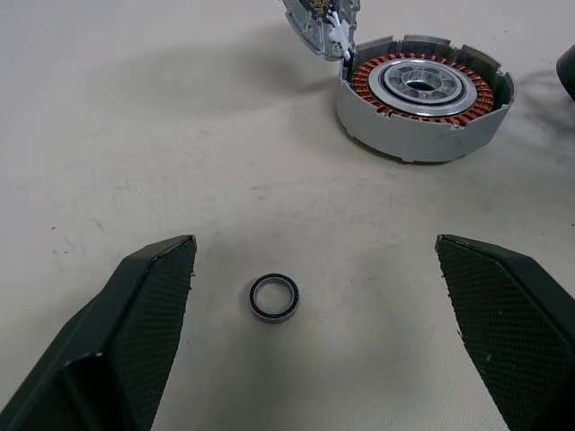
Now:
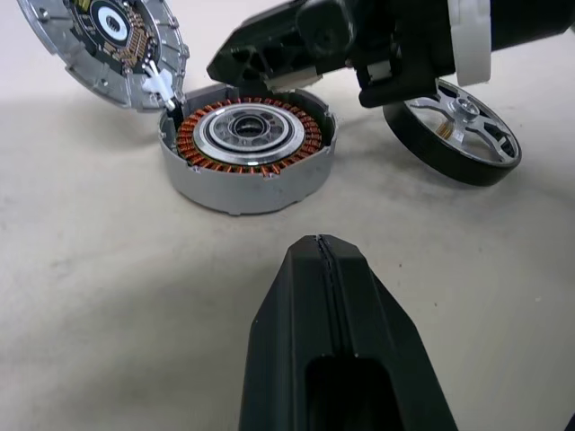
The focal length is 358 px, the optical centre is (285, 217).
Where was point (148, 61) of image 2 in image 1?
[331, 11]
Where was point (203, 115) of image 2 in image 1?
[373, 67]
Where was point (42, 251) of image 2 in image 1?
[241, 176]
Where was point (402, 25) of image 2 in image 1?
out of view
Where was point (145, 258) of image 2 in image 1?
[329, 191]
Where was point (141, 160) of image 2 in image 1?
[308, 106]
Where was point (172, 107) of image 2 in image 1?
[348, 57]
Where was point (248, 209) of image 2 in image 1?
[421, 158]
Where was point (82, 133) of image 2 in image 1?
[250, 78]
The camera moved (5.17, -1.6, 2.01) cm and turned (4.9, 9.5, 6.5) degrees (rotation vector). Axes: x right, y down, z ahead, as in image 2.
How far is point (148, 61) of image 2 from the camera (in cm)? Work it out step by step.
Same point in image 1: (331, 11)
Lens distortion: small
Corrected for the turn = (331, 11) rotated by (-4.9, -9.5, -6.5) degrees = (250, 50)
Shift in x = 250 − 148 = 102 px
Pixels from centre = 250 − 285 = -35 px
Depth = (focal length × move right − pixels from centre × move ahead) ÷ shift = (358 × 5.17 − (-35) × 2.01) ÷ 102 = (1850.86 − (-70.35)) ÷ 102 = 1921.21 ÷ 102 = 18.8 cm
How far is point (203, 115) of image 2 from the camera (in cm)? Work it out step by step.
Same point in image 1: (373, 67)
Lens distortion: small
Corrected for the turn = (373, 67) rotated by (-4.9, -9.5, -6.5) degrees = (296, 100)
Shift in x = 296 − 203 = 93 px
Pixels from centre = 296 − 285 = 11 px
Depth = (focal length × move right − pixels from centre × move ahead) ÷ shift = (358 × 5.17 − 11 × 2.01) ÷ 93 = (1850.86 − 22.11) ÷ 93 = 1828.75 ÷ 93 = 19.7 cm
